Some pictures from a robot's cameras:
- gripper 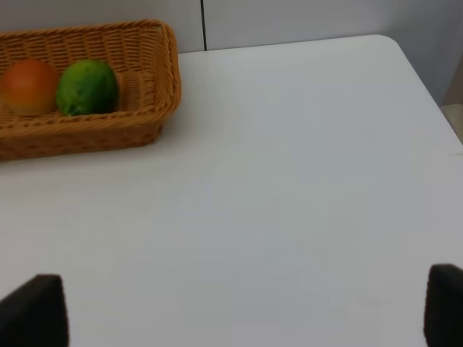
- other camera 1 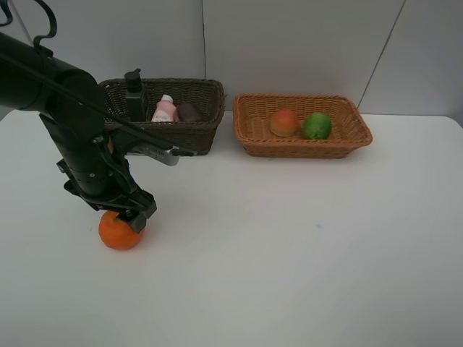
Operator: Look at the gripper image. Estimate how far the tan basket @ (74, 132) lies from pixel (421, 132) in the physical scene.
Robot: About 36.9 cm.
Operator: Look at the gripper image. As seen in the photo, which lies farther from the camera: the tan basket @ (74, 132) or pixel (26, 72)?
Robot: Pixel (26, 72) is further.
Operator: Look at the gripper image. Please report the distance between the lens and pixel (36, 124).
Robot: Close to 46.2 cm.
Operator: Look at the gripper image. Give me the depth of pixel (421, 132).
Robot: Approximately 52.4 cm.
